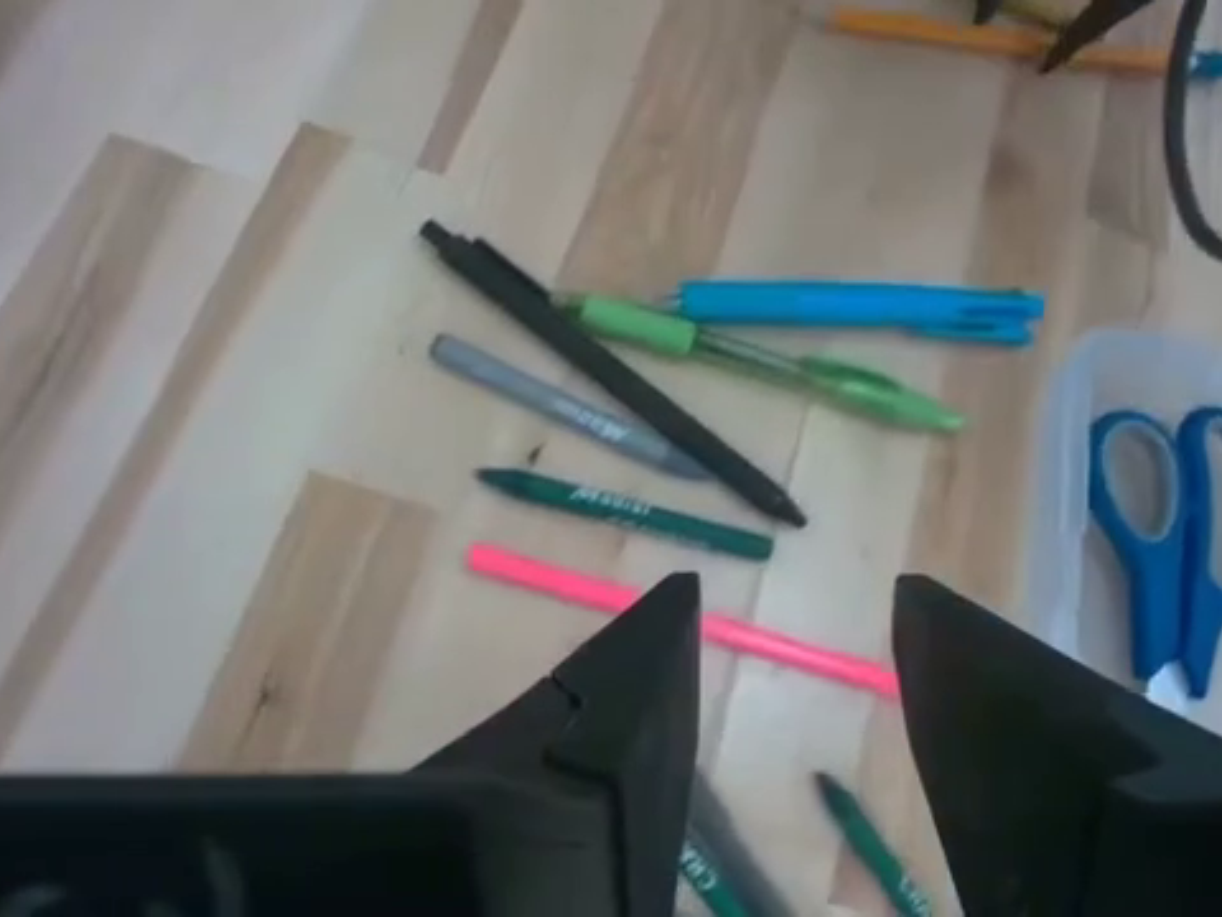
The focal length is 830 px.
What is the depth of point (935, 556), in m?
0.271
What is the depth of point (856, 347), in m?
0.281
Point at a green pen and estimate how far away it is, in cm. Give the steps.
Location: (619, 319)
Endpoints: (564, 301), (961, 421)
Apparent span = √((961 - 564)² + (421 - 301)²) = 415 px
Actual span ≈ 13.5 cm
Depth = focal length × actual span / apparent span = 830 × 13.5 / 415 = 27.0 cm
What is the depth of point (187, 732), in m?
0.206
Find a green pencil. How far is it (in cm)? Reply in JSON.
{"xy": [856, 826], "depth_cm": 24.1}
